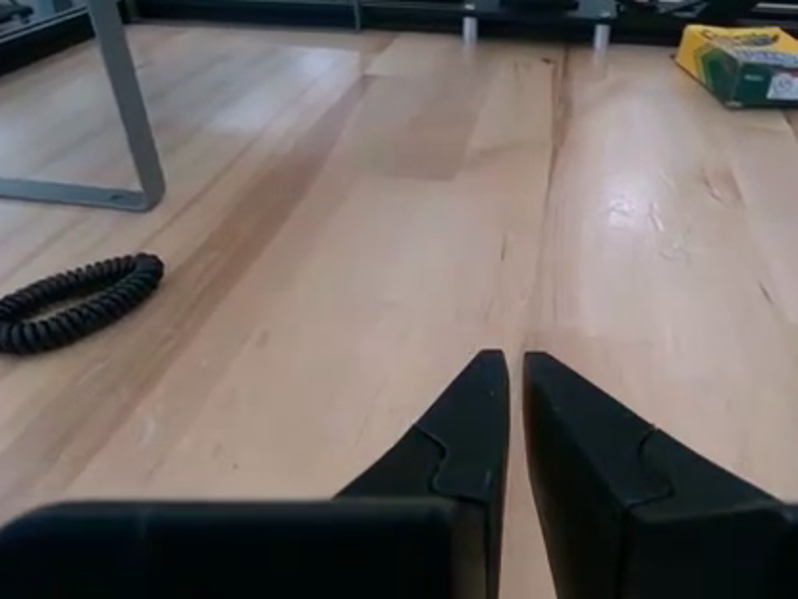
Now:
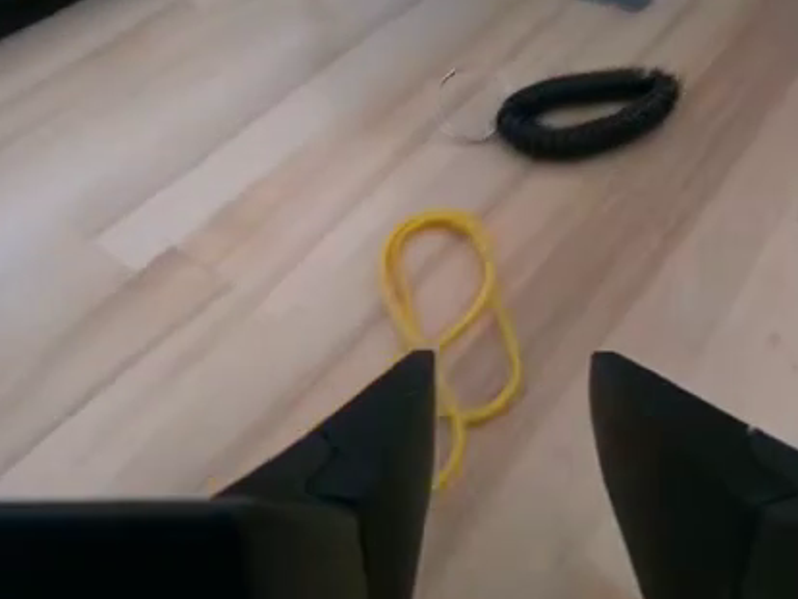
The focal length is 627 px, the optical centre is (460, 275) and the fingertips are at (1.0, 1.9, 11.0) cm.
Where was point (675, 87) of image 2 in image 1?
[160, 266]
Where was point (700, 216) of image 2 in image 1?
[172, 365]
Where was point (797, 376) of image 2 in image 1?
[235, 471]
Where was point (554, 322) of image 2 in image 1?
[5, 500]
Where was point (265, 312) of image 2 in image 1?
out of view
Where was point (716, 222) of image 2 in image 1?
[185, 366]
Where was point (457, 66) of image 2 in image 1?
out of view
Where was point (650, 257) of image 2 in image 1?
[119, 411]
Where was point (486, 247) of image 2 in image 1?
out of view
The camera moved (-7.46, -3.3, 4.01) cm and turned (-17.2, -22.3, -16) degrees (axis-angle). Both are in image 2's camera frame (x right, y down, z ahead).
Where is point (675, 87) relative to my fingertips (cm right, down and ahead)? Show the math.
Match in image 1: (160, 266)
Lens distortion: small
Corrected for the turn = (160, 266) rotated by (17.2, 22.3, 16) degrees = (452, 33)
Parallax in x = 452 - 675 = -223 px
Pixels from centre = 452 - 460 = -8 px
Depth = (focal length * move right - pixels from centre * move ahead) / parallax = (627 * (-7.46) - (-8) * 4.01) / (-223) = (-4677.42 - (-32.08)) / (-223) = -4645.34 / (-223) = 20.8 cm
Right of the camera = (x - centre x) * depth / focal length = (675 - 460) * 20.8 / 627 = 7.1 cm
Down from the camera = (y - centre y) * depth / focal length = (87 - 275) * 20.8 / 627 = -6.2 cm
From the fingertips = (right, down, depth) - fingertips = (7.1, -6.2, 20.8) - (1.0, 1.9, 11.0) = (6.1, -8.1, 9.8) cm
Between the fingers? no
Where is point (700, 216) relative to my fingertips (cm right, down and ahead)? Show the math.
Match in image 1: (172, 365)
Lens distortion: small
Corrected for the turn = (172, 365) rotated by (17.2, 22.3, 16) degrees = (444, 132)
Parallax in x = 444 - 700 = -256 px
Pixels from centre = 444 - 460 = -16 px
Depth = (focal length * move right - pixels from centre * move ahead) / parallax = (627 * (-7.46) - (-16) * 4.01) / (-256) = (-4677.42 - (-64.16)) / (-256) = -4613.26 / (-256) = 18.0 cm
Right of the camera = (x - centre x) * depth / focal length = (700 - 460) * 18.0 / 627 = 6.9 cm
Down from the camera = (y - centre y) * depth / focal length = (216 - 275) * 18.0 / 627 = -1.7 cm
From the fingertips = (right, down, depth) - fingertips = (6.9, -1.7, 18.0) - (1.0, 1.9, 11.0) = (5.9, -3.6, 7.0) cm
Between the fingers? no
